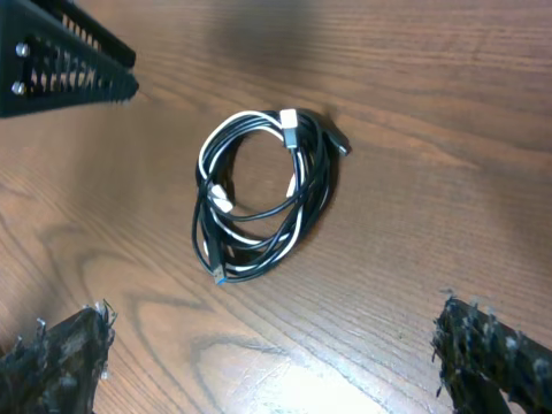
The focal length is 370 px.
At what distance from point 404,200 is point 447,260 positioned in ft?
0.172

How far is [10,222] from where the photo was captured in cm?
55.0

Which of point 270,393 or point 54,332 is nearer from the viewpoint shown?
point 54,332

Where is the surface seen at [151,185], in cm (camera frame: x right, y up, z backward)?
(-14.3, 2.4, -42.0)

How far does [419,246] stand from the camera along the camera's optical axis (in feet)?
0.885

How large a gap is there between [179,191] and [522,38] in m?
0.324

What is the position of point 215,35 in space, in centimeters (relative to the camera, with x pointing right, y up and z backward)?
(-7.2, 20.4, -43.7)

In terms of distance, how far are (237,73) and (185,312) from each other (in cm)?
25.4

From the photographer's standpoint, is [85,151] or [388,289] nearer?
[388,289]

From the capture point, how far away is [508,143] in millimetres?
261

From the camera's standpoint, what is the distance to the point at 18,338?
465mm

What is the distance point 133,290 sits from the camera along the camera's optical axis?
39.0 centimetres

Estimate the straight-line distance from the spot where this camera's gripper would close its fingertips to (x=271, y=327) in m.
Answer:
0.221

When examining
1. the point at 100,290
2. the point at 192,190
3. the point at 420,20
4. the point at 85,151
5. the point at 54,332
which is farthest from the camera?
the point at 85,151

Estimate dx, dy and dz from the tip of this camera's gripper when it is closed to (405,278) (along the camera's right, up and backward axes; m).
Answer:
(0.096, -0.016, -0.173)

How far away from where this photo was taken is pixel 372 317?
27.2 cm

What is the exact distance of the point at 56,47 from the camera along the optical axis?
8.03 inches

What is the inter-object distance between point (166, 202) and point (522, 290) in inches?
12.72

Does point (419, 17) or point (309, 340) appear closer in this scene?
point (309, 340)

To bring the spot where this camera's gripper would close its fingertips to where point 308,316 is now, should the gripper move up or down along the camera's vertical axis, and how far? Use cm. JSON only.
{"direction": "down", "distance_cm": 5.1}

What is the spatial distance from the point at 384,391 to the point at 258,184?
19.6cm

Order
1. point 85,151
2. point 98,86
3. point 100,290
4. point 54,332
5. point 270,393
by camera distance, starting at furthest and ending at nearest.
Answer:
point 85,151
point 100,290
point 270,393
point 98,86
point 54,332

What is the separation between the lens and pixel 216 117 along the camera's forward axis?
0.399 meters

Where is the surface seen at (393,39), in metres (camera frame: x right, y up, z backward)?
(0.101, 0.144, -0.324)

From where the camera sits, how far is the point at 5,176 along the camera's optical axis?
59.6 centimetres

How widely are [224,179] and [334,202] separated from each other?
11.6cm

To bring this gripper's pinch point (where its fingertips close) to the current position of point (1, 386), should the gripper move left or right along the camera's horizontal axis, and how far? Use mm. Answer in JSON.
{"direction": "left", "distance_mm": 41}
